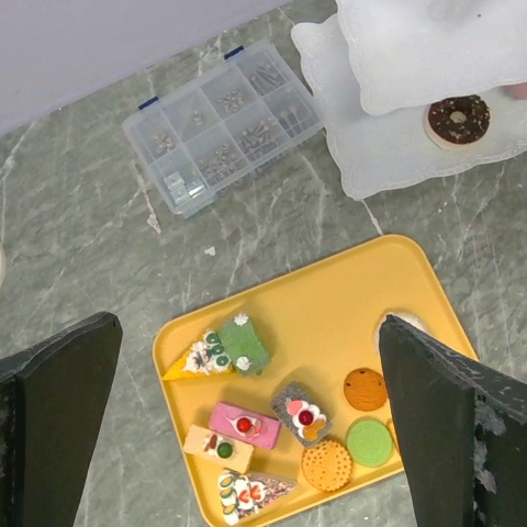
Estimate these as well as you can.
In the photo, does the orange container at (317,310) need to be moved right or left to come in line with the stationary gripper?
=> Left.
Looking at this image, if the gripper moves 32 cm forward, will the fingertips stop short of the green cake at (246,351)? (yes/no)
=> No.
In the frame, is the green cake at (246,351) left or right of the gripper jaws?
=> Left.
Moving the pink cake at (249,427) toward the orange container at (317,310): up or down, as seen in the picture?
=> Up.
Hey, how would you shift the pink cake at (249,427) so it ends up where the green cake at (246,351) is? Use the camera's left/right, up/down and forward/back.
=> 0.4 cm left, 6.8 cm up, 1.7 cm forward.
